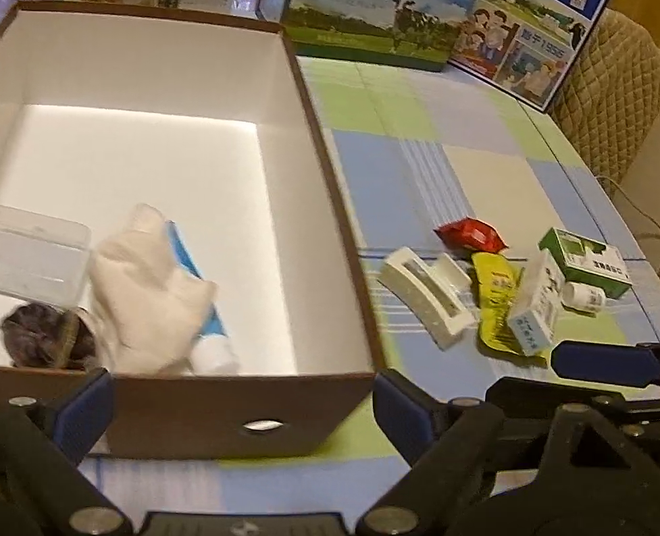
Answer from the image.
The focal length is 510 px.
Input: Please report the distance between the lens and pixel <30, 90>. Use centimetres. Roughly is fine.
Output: 39 centimetres.
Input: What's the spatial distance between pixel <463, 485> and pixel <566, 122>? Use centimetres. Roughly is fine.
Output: 99 centimetres.
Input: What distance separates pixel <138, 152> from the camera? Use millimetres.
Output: 412 millimetres.
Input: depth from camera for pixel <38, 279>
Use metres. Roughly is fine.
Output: 0.31 metres.
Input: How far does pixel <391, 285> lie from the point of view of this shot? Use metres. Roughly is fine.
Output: 0.41 metres.
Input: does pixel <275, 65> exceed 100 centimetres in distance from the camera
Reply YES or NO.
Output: NO.
